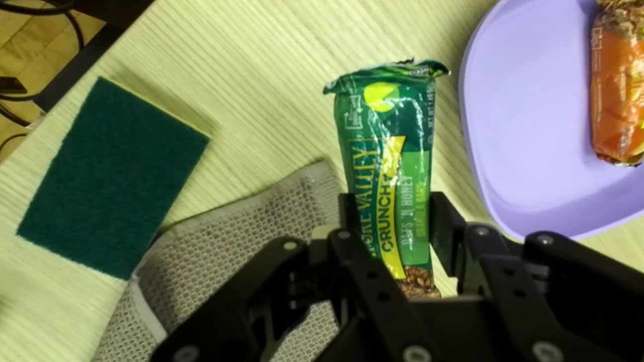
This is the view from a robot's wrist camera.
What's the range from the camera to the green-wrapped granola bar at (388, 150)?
The estimated depth of the green-wrapped granola bar at (388, 150) from the camera is 149 millimetres.
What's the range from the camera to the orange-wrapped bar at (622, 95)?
The estimated depth of the orange-wrapped bar at (622, 95) from the camera is 250 millimetres.
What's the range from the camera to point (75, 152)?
The estimated depth of point (75, 152) from the camera is 214 millimetres.
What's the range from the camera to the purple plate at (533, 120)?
The estimated depth of the purple plate at (533, 120) from the camera is 273 millimetres.
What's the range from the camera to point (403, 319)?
The estimated depth of point (403, 319) from the camera is 79 millimetres.
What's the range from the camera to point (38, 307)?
The estimated depth of point (38, 307) from the camera is 251 millimetres.
